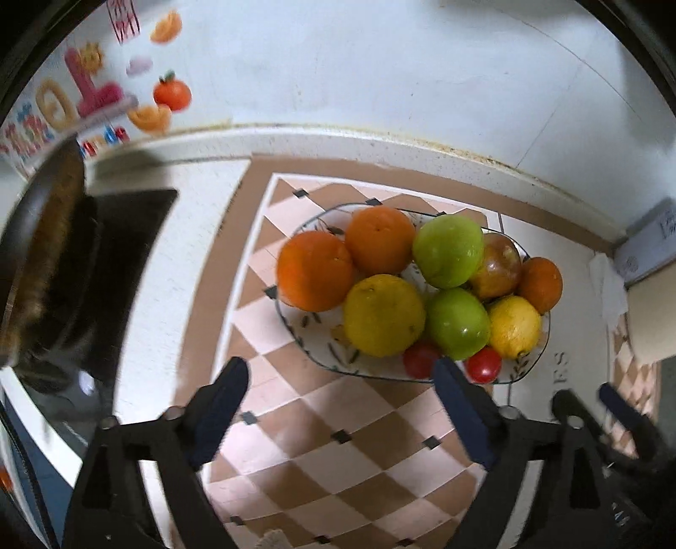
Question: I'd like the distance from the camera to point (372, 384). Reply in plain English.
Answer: Somewhere near 20.8 cm.

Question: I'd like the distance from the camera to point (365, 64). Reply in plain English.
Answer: Somewhere near 17.4 cm.

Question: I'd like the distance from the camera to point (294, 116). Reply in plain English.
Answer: Somewhere near 24.6 cm.

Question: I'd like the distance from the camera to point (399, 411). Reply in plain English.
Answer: Somewhere near 20.0 cm.

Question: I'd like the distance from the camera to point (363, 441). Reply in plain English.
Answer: Somewhere near 19.1 cm.

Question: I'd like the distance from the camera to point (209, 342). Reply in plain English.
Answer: Somewhere near 21.5 cm.

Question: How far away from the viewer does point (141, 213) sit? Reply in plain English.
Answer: Looks like 26.0 cm.

